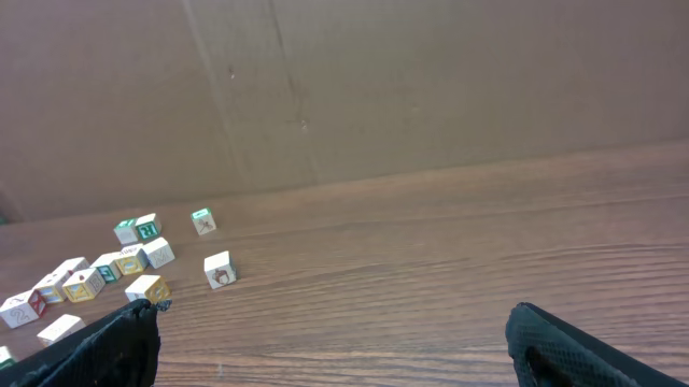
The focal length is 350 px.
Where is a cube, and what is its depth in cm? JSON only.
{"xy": [219, 264], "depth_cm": 41.9}
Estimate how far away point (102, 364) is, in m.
0.068
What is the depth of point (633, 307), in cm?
28.5
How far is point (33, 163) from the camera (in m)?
0.756
